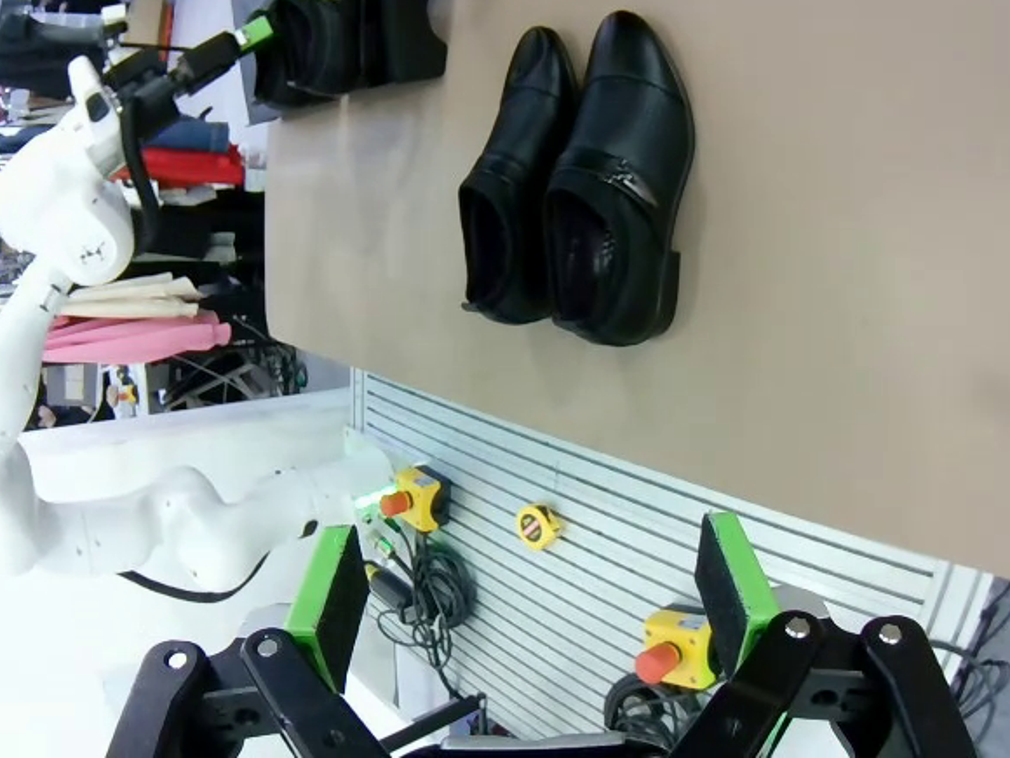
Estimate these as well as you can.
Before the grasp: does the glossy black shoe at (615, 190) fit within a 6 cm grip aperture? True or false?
False.

